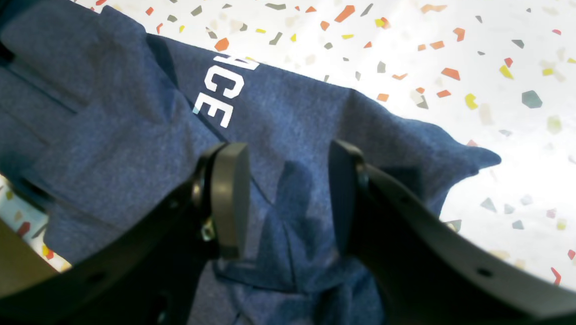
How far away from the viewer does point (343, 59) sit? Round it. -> about 24 cm
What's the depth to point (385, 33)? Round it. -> about 25 cm
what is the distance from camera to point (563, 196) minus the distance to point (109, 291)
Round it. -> about 15 cm
